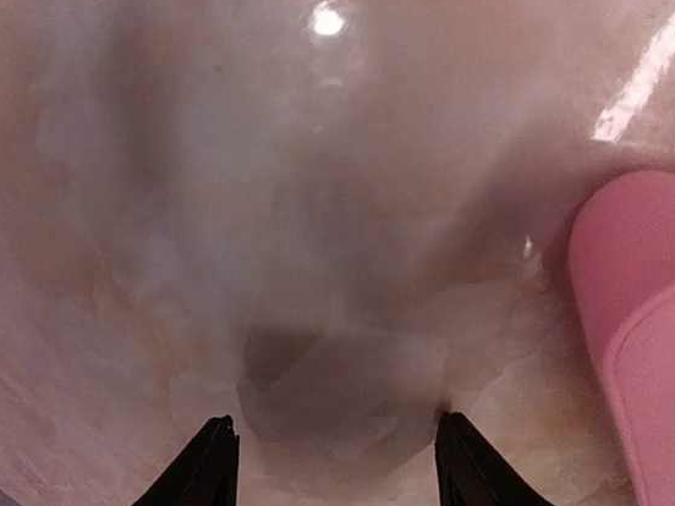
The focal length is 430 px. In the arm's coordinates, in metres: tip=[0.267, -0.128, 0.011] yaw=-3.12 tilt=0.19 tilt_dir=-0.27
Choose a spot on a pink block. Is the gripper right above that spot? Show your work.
Pink block: at (645, 238)
Spot straight below the gripper: (340, 414)
Error right in the image: about 0.048 m
Error up in the image: about 0.060 m
Image right, in the arm's axes = (cos(yaw), sin(yaw)) = (cos(-3.12), sin(-3.12)) = (-1.000, -0.022)
Image up, in the arm's axes = (-sin(yaw), cos(yaw)) = (0.022, -1.000)
Move = error right * image right + error up * image up = 0.048 * (-1.000, -0.022) + 0.060 * (0.022, -1.000) = (-0.047, -0.061) m
Goal = tip + move = (0.267, -0.128) + (-0.047, -0.061) = (0.220, -0.189) m
Length of the move = sqrt((-0.047)^2 + (-0.061)^2) = 0.077 m
Lined up (within 0.02 m)? 0.077 >= 0.02, so no
